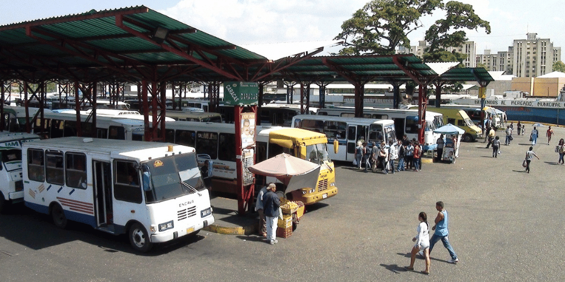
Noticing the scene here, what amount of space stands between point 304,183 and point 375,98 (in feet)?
158

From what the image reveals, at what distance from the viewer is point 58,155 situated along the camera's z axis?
11289 millimetres

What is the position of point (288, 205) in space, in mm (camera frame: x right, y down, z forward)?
(154, 1530, 11172)

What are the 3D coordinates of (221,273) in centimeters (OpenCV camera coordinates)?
(-115, 248, 883)

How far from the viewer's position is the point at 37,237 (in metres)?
10.9

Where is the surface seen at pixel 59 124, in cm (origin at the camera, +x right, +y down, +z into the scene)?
(-1037, -78, 2198)

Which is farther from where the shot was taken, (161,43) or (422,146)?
(422,146)

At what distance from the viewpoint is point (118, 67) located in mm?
15688

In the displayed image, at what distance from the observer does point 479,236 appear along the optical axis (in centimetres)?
1117

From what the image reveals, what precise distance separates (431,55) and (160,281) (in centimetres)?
3779

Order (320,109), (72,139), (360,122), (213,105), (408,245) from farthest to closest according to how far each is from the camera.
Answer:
(213,105), (320,109), (360,122), (72,139), (408,245)

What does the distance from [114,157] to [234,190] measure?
5307mm

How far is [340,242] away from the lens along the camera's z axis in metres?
10.7

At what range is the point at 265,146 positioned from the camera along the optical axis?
46.6 feet

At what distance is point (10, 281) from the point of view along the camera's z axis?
8469 mm

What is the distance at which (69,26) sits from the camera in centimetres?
1195

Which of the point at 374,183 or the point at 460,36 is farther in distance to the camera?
the point at 460,36

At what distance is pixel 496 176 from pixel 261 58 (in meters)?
12.2

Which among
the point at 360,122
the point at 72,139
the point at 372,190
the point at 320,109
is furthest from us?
the point at 320,109

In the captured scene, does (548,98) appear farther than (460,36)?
Yes

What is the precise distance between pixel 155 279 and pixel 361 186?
10235 millimetres

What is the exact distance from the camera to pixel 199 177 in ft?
35.2

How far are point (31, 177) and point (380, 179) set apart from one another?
1241 centimetres
